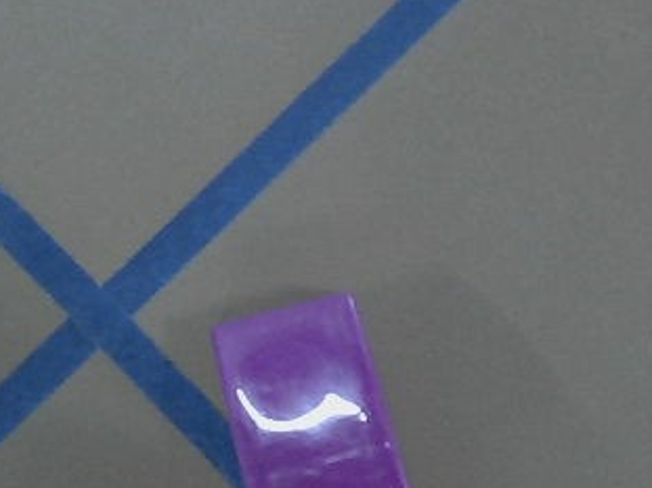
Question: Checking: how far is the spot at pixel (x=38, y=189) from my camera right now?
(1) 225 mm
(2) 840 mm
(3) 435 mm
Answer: 1

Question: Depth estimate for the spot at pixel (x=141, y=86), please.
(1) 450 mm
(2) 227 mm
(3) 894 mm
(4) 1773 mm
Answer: 2

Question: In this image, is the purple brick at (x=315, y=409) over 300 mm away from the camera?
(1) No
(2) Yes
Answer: 1

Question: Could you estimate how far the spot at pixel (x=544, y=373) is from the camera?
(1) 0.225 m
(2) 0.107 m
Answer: 1

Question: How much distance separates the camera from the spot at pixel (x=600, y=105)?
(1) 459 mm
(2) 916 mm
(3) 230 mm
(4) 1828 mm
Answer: 3

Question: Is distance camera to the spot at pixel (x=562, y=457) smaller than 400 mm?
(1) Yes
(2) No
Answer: 1

